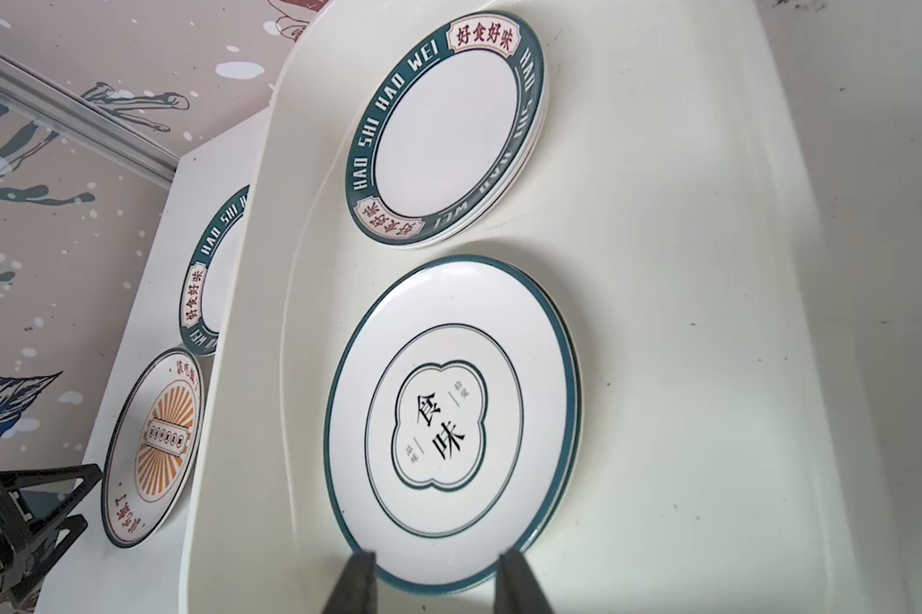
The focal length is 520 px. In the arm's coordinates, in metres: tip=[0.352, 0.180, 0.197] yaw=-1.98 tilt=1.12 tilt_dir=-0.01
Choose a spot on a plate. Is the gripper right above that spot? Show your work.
Plate: at (454, 388)
Where the gripper would land: (692, 581)
Offset right in the picture ≈ -0.108 m
Offset up in the picture ≈ 0.097 m
Picture right, in the arm's axes = (cos(yaw), sin(yaw)) = (cos(-1.98), sin(-1.98)) = (-0.398, -0.917)
Picture up, in the arm's axes = (-sin(yaw), cos(yaw)) = (0.917, -0.398)
Move = offset right × picture right + offset up × picture up = -0.108 × (-0.398, -0.917) + 0.097 × (0.917, -0.398) = (0.132, 0.060) m
New position = tip + move = (0.352, 0.180) + (0.132, 0.060) = (0.484, 0.240) m
Distance to move = √(0.132² + 0.060²) = 0.145 m
Lined up (within 0.02 m)? 0.145 ≥ 0.02, so no
